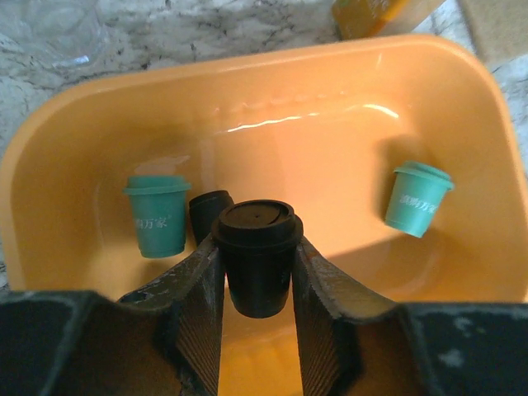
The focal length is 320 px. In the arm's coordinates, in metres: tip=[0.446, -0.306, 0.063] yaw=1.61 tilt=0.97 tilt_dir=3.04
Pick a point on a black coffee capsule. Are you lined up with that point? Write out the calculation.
Black coffee capsule: at (257, 254)
Going straight down, the gripper lands at: (250, 237)
Offset right in the picture ≈ -0.003 m
Offset up in the picture ≈ -0.005 m
Picture right, in the arm's axes = (cos(yaw), sin(yaw)) = (cos(1.61), sin(1.61)) = (-0.039, 0.999)
Picture up, in the arm's axes = (-sin(yaw), cos(yaw)) = (-0.999, -0.039)
Move = offset right * picture right + offset up * picture up = -0.003 * (-0.039, 0.999) + (-0.005) * (-0.999, -0.039) = (0.005, -0.003) m
New position = tip + move = (0.446, -0.306) + (0.005, -0.003) = (0.451, -0.309) m
Distance to move = sqrt(0.005^2 + (-0.003)^2) = 0.006 m
Lined up (within 0.02 m)? 0.006 < 0.02, so yes
